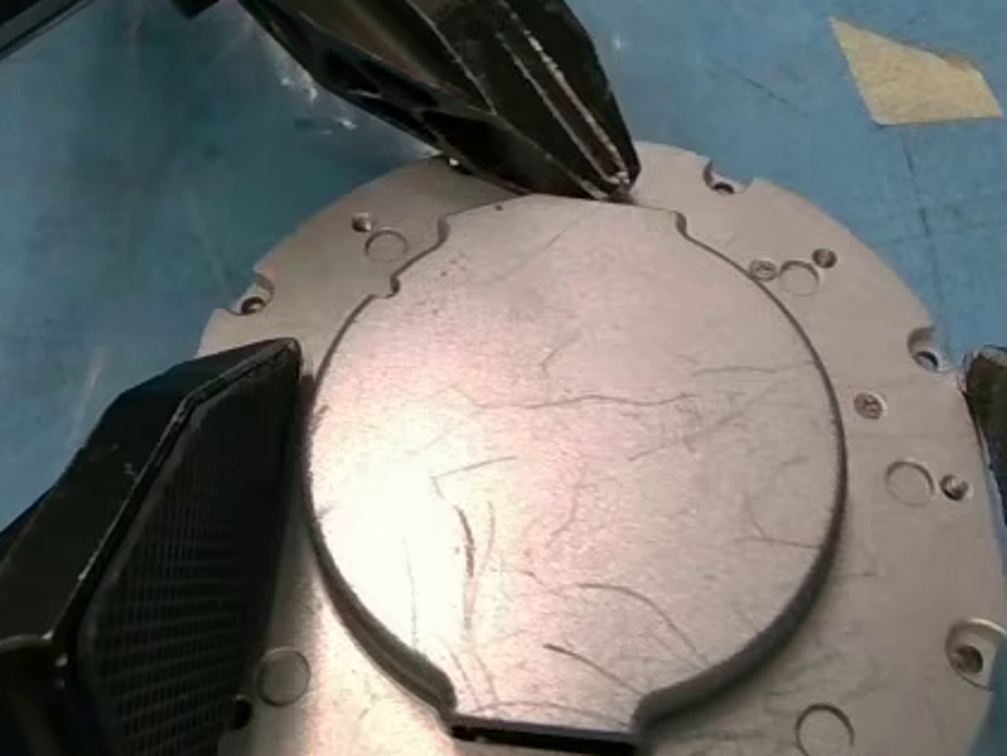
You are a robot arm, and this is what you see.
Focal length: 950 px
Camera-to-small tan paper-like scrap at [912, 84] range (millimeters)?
180
